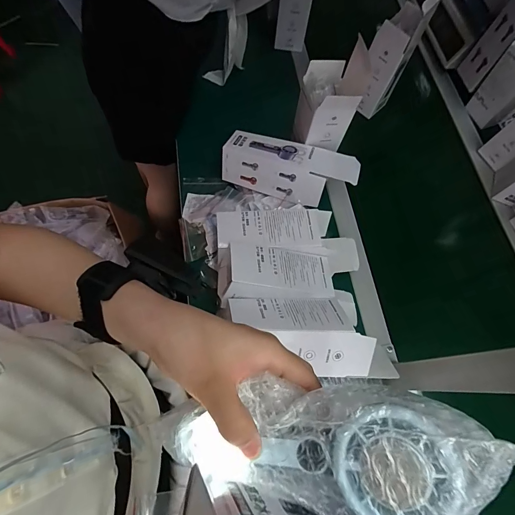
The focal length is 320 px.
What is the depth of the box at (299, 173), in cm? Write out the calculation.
Endpoints: (222, 152), (357, 183)
Real size ≈ 25.8 cm
Size in pixels = √((357 − 222)² + (183 − 152)²) = 139 px
Depth = focal length × real size ÷ size in pixels = 320 × 25.8 ÷ 139 = 59.4 cm
